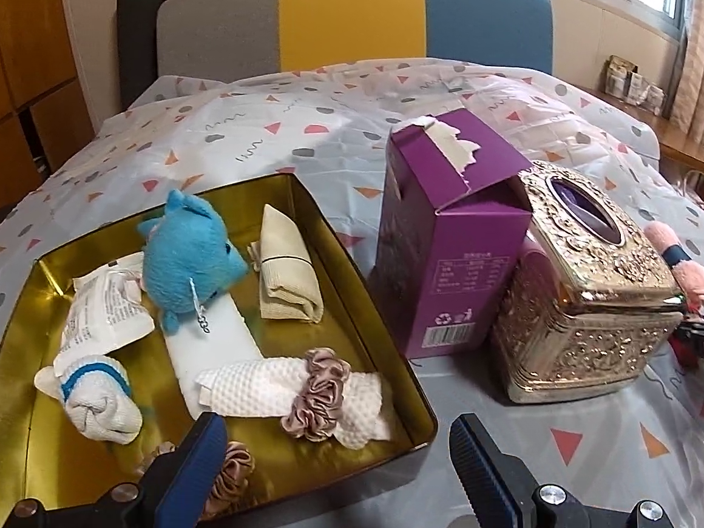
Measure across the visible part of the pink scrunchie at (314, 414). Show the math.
Real span ≈ 4.7 cm
Opposite edges: (303, 436), (334, 353)
Span in the image = √((334 − 303)² + (436 − 353)²) = 89 px
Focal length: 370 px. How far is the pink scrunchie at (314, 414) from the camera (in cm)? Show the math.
Depth = focal length × real span ÷ span in the image = 370 × 4.7 ÷ 89 = 19.5 cm
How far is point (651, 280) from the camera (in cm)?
15.8
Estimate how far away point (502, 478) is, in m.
0.078
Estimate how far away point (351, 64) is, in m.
0.783
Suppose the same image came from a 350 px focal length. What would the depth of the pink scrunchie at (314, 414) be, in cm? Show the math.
Depth = focal length × real span ÷ span in the image = 350 × 4.7 ÷ 89 = 18.5 cm
